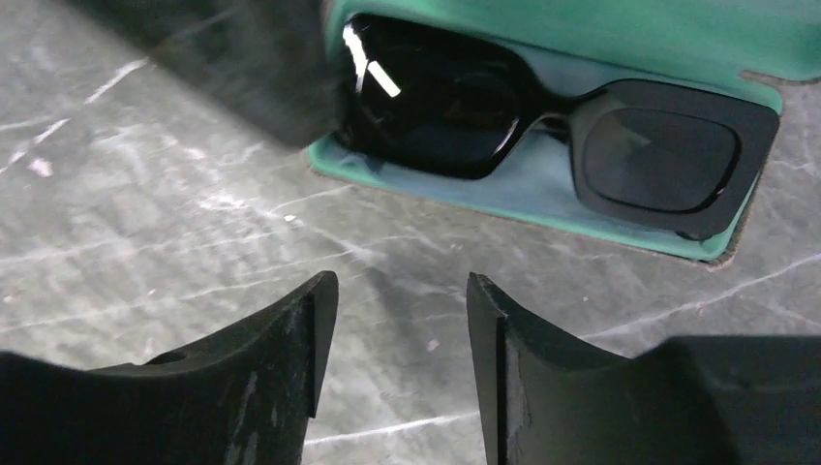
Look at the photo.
Lining my fingers up with the green case at (577, 38) takes a sideways move of 60mm to the right.
Ignoring sideways offset, the green case at (577, 38) is ahead of the fingertips along the tool axis by 60mm.
